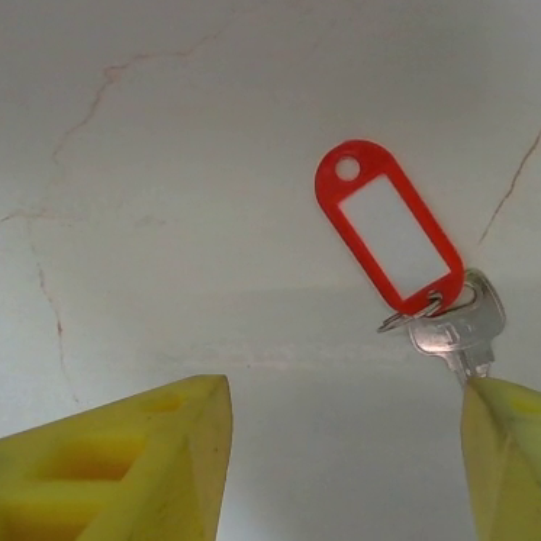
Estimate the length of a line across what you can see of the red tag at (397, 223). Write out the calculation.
Physical size ≈ 2.2 cm
Edges: (353, 253), (424, 205)
Size in the image = √((424 - 353)² + (253 - 205)²) = 86 px
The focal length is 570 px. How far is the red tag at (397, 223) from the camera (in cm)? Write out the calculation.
Distance from the camera = focal length · physical size / size in the image = 570 · 2.2 / 86 = 14.6 cm
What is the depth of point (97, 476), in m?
0.074
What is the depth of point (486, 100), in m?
0.134
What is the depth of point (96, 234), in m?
0.156
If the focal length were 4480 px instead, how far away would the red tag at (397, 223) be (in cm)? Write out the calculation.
Distance from the camera = focal length · physical size / size in the image = 4480 · 2.2 / 86 = 114.6 cm
